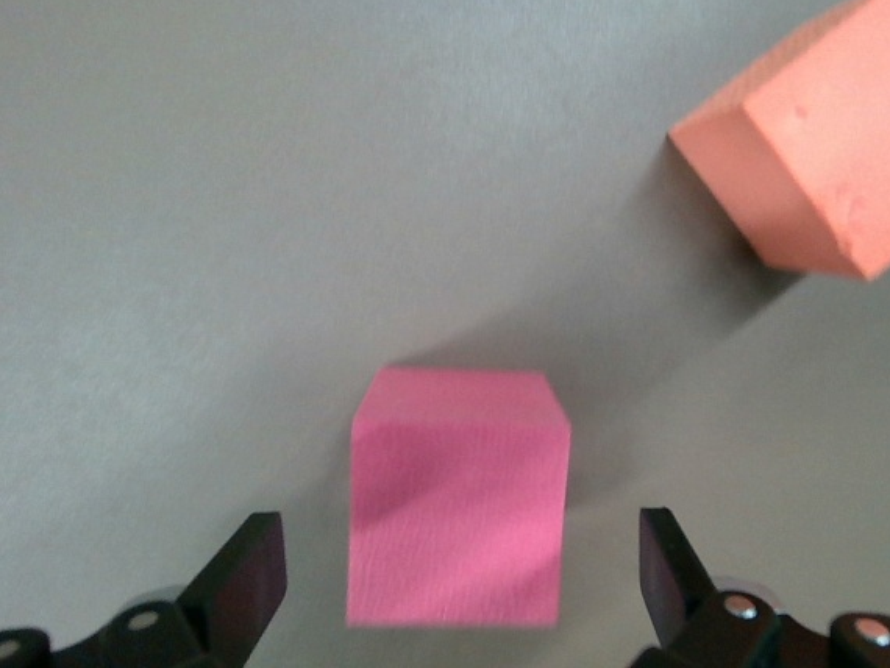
<question>Approaching the orange block seen at column 851, row 141 to sweep it apart from the pink block seen at column 459, row 453: come at it from the right or left, in camera terms?</question>
<answer>Left.</answer>
<question>If this picture were rotated 180 degrees, would the pink block seen at column 459, row 453 end up to the left or right of the orange block seen at column 851, row 141?</question>
<answer>Right.</answer>
<question>Measuring in pixels up from the bottom edge of the photo, is the pink block seen at column 459, row 453 at a lesser height than the orange block seen at column 851, row 141?</question>
<answer>Yes.</answer>
